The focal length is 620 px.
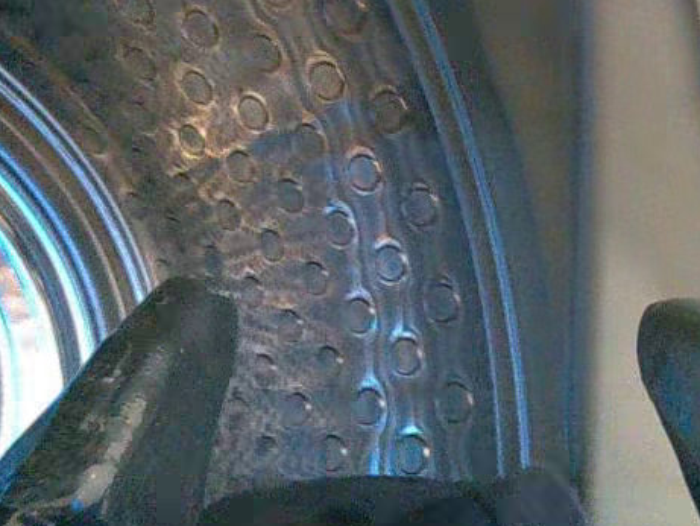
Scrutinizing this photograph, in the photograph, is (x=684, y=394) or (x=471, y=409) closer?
(x=684, y=394)

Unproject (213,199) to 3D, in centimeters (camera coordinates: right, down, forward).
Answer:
(-9.6, -4.4, 44.1)

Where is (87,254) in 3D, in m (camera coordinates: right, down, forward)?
(-0.209, -0.006, 0.499)

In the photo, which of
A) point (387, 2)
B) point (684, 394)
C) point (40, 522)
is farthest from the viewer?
point (387, 2)

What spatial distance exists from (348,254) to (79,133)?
24.6cm

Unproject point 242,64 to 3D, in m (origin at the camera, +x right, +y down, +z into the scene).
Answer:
(-0.066, -0.121, 0.379)

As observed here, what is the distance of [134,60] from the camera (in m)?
0.43

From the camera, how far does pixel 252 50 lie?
369 millimetres

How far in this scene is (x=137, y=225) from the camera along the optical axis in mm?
491

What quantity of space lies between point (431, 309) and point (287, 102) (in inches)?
5.93

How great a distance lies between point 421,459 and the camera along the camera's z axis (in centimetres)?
35.0

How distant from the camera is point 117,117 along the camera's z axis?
1.515 feet

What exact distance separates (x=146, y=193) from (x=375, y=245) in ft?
0.70

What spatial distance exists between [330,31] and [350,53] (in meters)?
0.02

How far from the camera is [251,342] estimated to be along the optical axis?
0.43m

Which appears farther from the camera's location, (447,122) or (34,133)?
(34,133)

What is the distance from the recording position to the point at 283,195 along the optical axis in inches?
15.68

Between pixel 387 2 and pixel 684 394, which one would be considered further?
pixel 387 2

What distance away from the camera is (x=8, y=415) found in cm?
51.1

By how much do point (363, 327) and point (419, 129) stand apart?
0.403 feet

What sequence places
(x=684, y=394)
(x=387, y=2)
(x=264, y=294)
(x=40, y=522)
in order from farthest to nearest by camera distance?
(x=264, y=294)
(x=387, y=2)
(x=684, y=394)
(x=40, y=522)

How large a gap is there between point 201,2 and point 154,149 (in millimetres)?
129

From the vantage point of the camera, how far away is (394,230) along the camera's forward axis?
35.2cm
